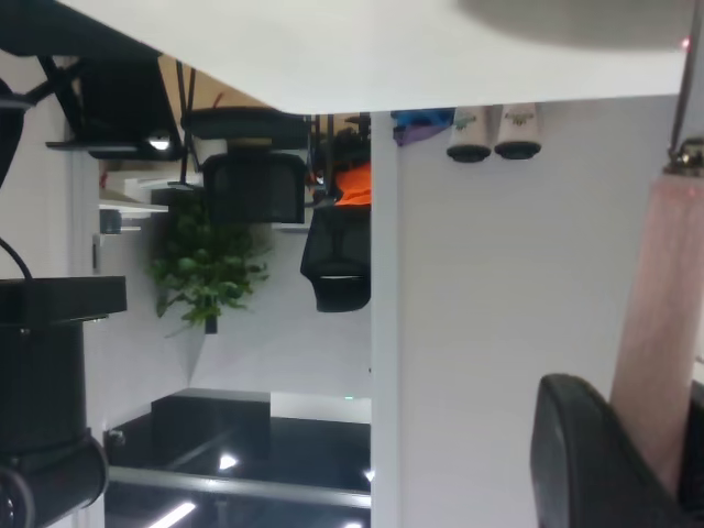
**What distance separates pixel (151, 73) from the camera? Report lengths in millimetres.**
1677

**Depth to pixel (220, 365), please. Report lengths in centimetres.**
512.5

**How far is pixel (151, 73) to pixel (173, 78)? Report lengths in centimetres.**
110.2

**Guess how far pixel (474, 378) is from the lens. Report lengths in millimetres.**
1792

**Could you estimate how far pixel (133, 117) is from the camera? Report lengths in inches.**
66.1

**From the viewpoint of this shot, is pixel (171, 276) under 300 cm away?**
no

